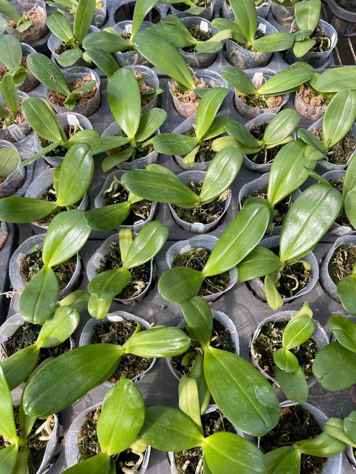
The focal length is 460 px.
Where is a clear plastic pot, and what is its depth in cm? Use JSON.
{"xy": [288, 316], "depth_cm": 55.6}
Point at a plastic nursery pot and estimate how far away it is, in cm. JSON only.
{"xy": [113, 318], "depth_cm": 54.4}
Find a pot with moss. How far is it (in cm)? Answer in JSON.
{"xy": [274, 342], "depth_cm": 54.1}
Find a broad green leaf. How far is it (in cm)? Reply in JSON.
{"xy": [70, 377], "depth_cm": 44.7}
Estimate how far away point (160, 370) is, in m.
0.562
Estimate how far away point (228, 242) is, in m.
0.522
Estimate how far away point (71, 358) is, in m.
0.460
